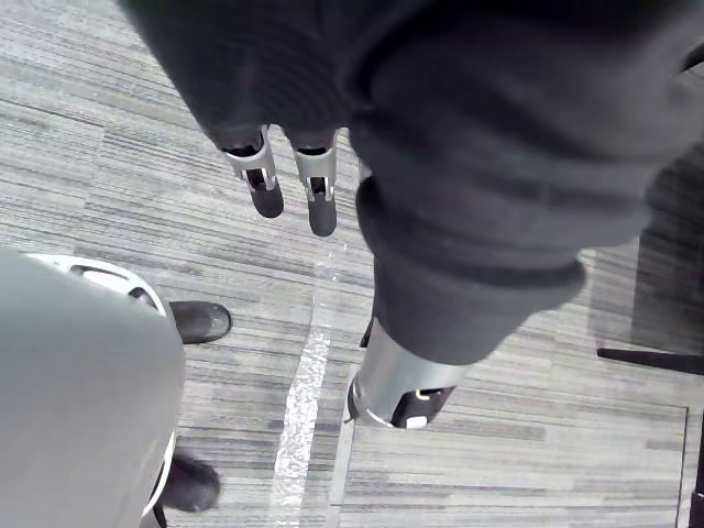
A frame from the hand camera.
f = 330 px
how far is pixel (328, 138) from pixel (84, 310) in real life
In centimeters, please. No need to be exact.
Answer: 9 cm.
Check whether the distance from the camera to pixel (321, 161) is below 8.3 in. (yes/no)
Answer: Yes.
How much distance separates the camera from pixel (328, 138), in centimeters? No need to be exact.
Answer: 11 cm.
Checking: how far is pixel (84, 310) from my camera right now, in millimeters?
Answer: 101 mm.
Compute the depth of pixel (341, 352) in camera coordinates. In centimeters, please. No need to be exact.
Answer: 61 cm.
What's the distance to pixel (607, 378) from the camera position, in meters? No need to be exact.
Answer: 0.80 m.
